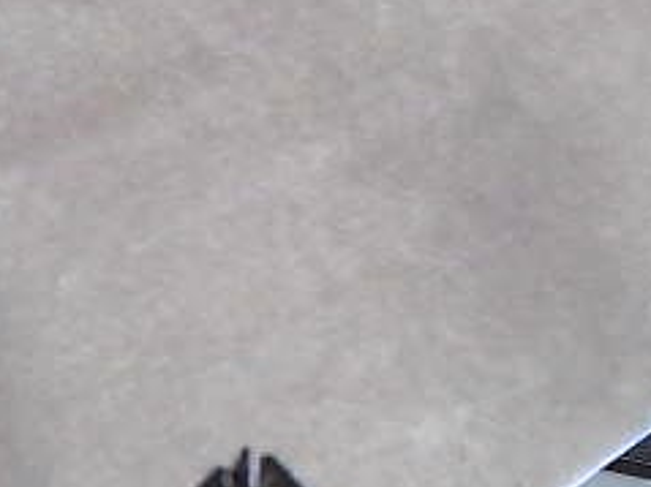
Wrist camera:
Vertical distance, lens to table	29 cm
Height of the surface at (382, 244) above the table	0 cm
